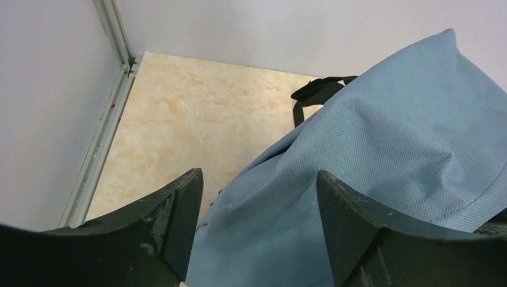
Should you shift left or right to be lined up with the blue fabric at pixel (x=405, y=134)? right
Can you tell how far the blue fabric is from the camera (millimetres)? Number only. 148
